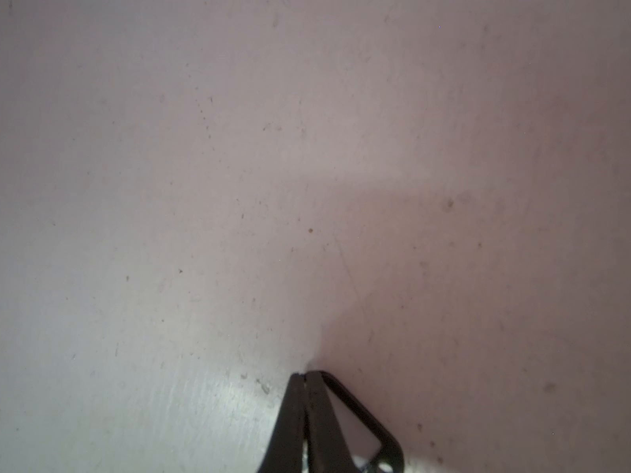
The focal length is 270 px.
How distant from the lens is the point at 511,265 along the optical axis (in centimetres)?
9.4

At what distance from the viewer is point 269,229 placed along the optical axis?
0.391 feet

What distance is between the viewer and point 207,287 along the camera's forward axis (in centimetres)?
12.6

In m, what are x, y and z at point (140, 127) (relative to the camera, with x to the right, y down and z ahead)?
(-0.099, -0.057, 0.144)

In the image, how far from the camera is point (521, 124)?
96 mm

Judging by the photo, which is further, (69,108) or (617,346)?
(69,108)

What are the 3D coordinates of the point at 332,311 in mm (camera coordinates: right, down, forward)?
(7, 29, 109)

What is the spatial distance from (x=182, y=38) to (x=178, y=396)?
0.174 metres

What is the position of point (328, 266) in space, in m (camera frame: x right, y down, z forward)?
(0.005, 0.012, 0.111)

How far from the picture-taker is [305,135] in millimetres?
117

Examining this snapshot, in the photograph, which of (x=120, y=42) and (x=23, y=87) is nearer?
(x=120, y=42)

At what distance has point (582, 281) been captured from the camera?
0.089m

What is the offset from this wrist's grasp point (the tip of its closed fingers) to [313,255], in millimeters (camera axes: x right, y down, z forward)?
(3, -43, 18)

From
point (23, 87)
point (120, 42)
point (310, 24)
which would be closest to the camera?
point (310, 24)

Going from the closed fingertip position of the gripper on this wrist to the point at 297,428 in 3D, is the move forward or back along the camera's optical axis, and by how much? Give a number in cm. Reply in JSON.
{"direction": "back", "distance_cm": 2.7}

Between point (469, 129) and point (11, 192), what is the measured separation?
27.9cm

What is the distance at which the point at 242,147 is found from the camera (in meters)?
0.125

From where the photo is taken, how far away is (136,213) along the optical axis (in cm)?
14.1

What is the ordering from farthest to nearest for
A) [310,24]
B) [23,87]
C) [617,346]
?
1. [23,87]
2. [310,24]
3. [617,346]

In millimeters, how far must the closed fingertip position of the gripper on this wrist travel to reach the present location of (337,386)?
18

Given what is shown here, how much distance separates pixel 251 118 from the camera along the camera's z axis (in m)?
0.125

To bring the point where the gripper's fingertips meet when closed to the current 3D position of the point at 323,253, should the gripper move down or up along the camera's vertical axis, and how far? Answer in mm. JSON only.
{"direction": "up", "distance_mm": 44}

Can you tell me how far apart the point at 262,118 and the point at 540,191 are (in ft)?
0.367

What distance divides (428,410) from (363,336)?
0.032 m

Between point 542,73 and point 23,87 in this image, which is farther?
point 23,87

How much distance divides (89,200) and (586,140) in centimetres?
23.2

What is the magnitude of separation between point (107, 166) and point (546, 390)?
0.730 feet
